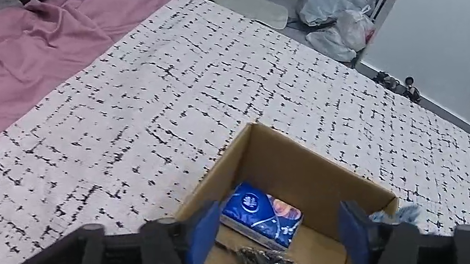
| purple sheet in view | True. |
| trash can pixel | Not in this picture. |
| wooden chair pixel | Wooden chair not visible. |
| pixel of the open cardboard box | (x=320, y=171) |
| pixel of the blue tissue pack | (x=262, y=219) |
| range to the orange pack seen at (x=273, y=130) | Not in view. |
